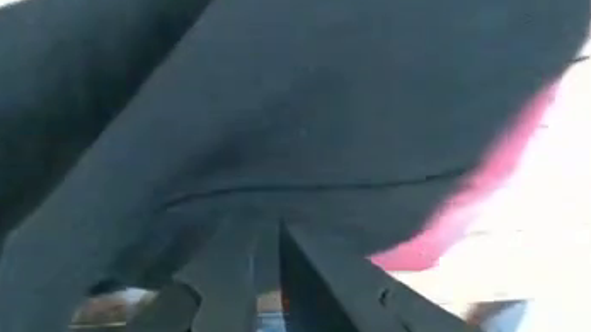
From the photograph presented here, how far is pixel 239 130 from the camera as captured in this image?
15.0 cm

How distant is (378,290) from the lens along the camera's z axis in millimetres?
75

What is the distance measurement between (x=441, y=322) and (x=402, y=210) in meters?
0.102

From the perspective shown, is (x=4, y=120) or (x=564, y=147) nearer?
(x=4, y=120)

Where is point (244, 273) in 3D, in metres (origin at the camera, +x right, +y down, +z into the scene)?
(-0.007, 0.015, 0.078)

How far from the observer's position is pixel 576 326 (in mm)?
260

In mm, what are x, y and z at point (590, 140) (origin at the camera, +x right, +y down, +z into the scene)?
(120, -11, 246)

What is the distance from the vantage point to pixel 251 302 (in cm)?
7.3

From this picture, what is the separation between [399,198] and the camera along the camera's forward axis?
16.8 centimetres

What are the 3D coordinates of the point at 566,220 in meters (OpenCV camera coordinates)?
(0.112, 0.022, 0.251)

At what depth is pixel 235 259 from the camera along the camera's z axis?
8.3cm

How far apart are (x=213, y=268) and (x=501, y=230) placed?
194mm

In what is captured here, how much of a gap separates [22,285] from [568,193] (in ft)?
0.706

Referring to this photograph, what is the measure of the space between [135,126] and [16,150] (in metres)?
0.062

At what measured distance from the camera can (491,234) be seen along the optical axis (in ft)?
0.808

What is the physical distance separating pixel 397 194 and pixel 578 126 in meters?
0.118

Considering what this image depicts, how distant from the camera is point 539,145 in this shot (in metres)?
0.243

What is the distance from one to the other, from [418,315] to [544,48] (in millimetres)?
127

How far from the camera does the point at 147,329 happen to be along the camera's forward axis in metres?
0.061
